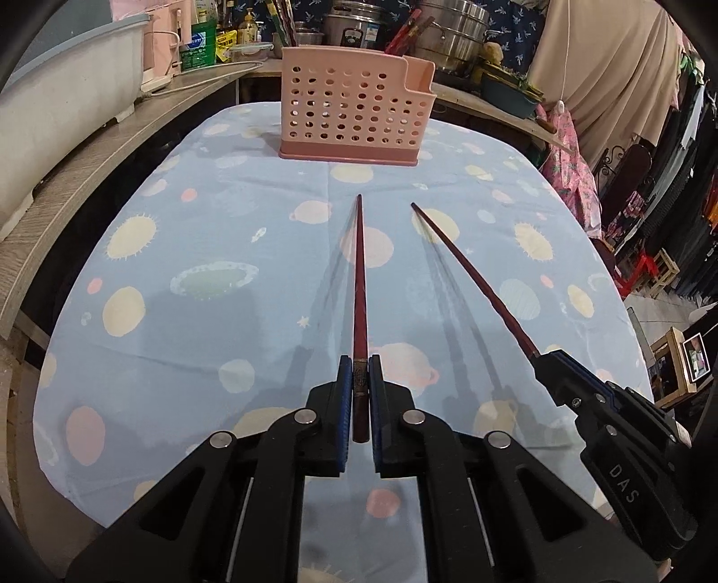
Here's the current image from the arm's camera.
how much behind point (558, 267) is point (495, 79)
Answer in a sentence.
The camera's distance to point (495, 79) is greater than its distance to point (558, 267) by 360 mm.
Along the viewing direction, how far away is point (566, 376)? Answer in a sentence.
Point (566, 376) is at a depth of 115 mm.
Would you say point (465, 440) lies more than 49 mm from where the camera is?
yep
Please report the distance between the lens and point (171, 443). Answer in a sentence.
Measured from the camera, point (171, 443) is 121 mm away.
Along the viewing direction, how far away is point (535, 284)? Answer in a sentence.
Relative to the camera, point (535, 284) sits at a depth of 245 mm.
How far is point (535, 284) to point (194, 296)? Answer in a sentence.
A straight line from point (535, 284) to point (194, 296) would be 314 mm long.
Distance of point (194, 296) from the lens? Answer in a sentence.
The estimated depth of point (194, 296) from the camera is 183 mm.
